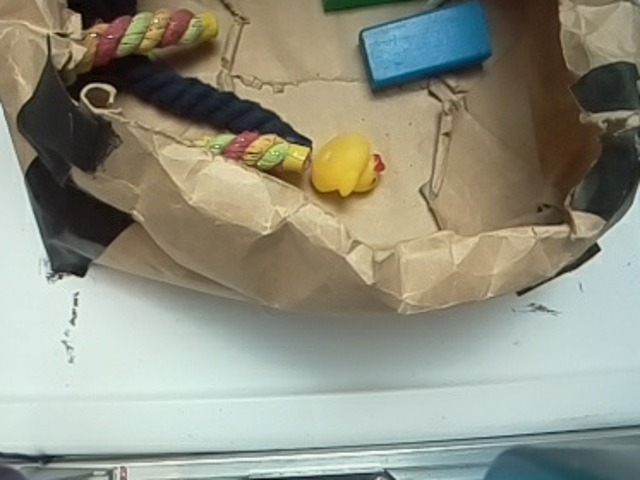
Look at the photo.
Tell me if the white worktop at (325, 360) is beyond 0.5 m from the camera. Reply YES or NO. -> NO
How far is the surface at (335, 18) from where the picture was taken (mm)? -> 317 mm
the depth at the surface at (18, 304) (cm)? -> 26.8 cm
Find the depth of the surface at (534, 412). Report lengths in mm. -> 284 mm
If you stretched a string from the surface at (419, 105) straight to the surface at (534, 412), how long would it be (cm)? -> 16.7 cm
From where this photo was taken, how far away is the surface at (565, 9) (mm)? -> 222 mm
